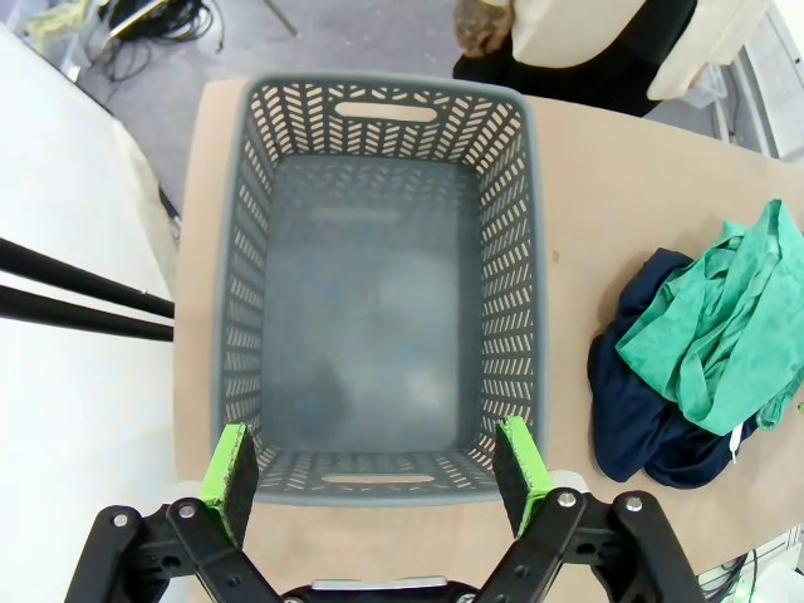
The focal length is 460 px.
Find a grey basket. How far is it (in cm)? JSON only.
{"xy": [381, 332], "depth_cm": 41.4}
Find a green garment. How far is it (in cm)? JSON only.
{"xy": [716, 344], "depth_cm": 37.2}
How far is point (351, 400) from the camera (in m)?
0.40
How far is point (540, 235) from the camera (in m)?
0.32
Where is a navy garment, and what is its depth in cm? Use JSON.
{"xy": [641, 430], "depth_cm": 39.4}
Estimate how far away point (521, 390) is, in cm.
33.0
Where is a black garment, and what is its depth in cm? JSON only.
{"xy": [612, 81], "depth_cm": 60.4}
